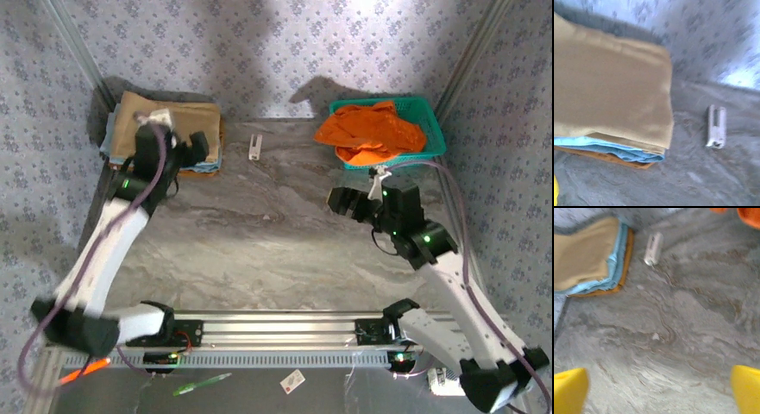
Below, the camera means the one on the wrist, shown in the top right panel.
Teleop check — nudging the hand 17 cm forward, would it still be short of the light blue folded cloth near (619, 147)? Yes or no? Yes.
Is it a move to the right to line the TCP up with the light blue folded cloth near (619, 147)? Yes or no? No.
